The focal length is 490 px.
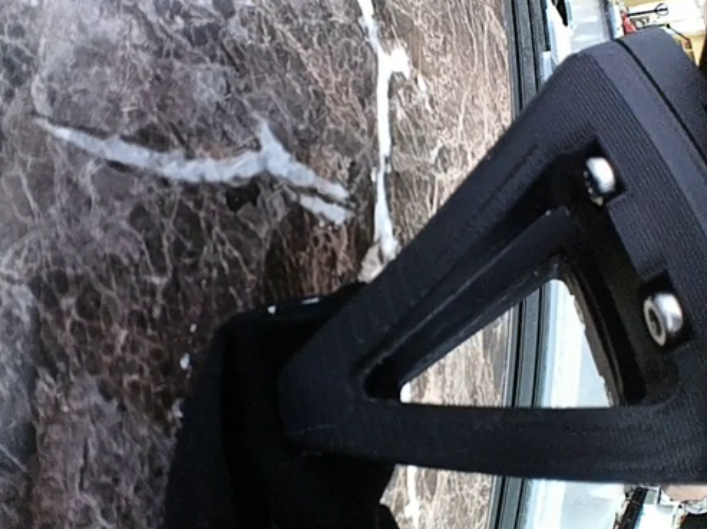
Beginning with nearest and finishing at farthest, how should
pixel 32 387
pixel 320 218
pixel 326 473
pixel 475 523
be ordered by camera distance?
1. pixel 32 387
2. pixel 326 473
3. pixel 320 218
4. pixel 475 523

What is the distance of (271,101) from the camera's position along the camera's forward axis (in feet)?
0.324

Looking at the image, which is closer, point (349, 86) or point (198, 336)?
point (198, 336)

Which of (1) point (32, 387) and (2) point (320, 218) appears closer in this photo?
(1) point (32, 387)

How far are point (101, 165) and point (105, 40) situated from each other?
22 mm

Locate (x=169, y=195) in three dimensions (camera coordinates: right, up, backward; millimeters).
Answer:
(-31, 12, -80)

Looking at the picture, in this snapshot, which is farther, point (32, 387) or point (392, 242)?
point (392, 242)

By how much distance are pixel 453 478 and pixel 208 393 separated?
0.112 m

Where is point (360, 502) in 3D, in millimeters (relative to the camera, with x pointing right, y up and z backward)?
(2, -42, -81)

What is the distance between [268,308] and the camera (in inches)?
3.79

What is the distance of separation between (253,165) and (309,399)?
0.046 m

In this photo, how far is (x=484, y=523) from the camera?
0.183m

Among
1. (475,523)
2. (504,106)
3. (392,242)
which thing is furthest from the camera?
(504,106)

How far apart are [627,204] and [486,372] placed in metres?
0.134

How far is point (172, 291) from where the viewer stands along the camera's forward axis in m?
0.080

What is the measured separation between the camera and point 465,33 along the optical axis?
0.589ft

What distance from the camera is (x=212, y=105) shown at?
0.087m

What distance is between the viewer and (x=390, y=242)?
0.131 meters

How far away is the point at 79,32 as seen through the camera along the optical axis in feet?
0.213

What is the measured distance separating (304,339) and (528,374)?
160 mm

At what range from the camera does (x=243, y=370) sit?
0.280 ft

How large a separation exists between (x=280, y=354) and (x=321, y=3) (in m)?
0.086

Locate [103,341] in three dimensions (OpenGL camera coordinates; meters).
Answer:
(-0.039, -0.012, -0.069)
